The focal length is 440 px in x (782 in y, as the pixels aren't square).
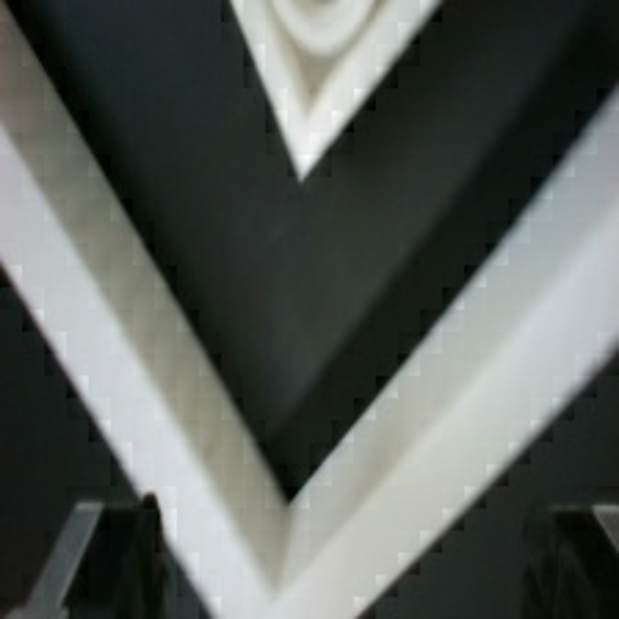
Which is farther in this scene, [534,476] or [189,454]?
[534,476]

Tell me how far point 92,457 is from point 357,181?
0.414 feet

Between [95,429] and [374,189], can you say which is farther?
[95,429]

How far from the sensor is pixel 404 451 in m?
0.143

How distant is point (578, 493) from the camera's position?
0.566ft

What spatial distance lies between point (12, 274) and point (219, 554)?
0.083 m

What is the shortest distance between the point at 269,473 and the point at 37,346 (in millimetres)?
95

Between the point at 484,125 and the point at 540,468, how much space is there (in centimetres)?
8.1

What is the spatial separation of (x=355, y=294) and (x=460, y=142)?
0.151ft

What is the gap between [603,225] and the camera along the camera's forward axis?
0.122 m

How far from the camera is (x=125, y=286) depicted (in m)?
0.145

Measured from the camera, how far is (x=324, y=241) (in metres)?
0.156

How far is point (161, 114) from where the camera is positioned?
0.492ft

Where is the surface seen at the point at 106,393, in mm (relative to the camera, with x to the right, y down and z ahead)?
(-67, 16, 142)

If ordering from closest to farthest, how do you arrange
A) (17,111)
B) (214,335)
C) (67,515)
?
(17,111) → (214,335) → (67,515)

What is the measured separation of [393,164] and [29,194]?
114 millimetres

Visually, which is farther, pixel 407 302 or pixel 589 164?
pixel 407 302

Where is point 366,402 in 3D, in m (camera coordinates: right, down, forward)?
(0.020, 0.021, 0.169)

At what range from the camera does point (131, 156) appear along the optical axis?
15.3cm

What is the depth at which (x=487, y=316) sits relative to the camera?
14.2 centimetres

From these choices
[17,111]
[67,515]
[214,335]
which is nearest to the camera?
[17,111]

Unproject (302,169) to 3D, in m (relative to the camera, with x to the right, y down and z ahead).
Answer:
(-0.003, -0.021, 0.121)

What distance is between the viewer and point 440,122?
0.146 m
